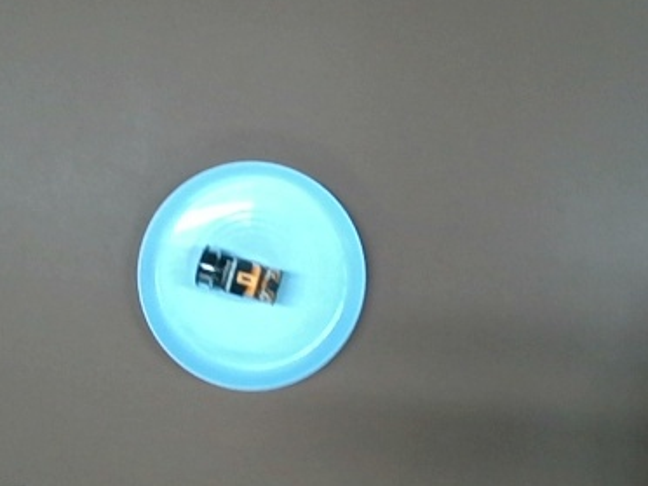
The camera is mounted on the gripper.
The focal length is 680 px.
Between the surface at (60, 384) and the surface at (380, 194), the distance is 32 cm.
The surface at (373, 471) appears at a camera distance of 57 cm.
The distance of the battery @ (241, 276) from the surface at (373, 471) is about 20 cm.
The surface at (168, 401) and the surface at (385, 58) sit about 34 cm from each other.
The vector from the surface at (622, 9) to the surface at (532, 384) has a length of 32 cm.
As far as I can tell, the battery @ (241, 276) is 53 cm from the camera.
The surface at (380, 194) has a depth from the camera of 57 cm.
From the lens, the surface at (622, 9) is about 58 cm away.
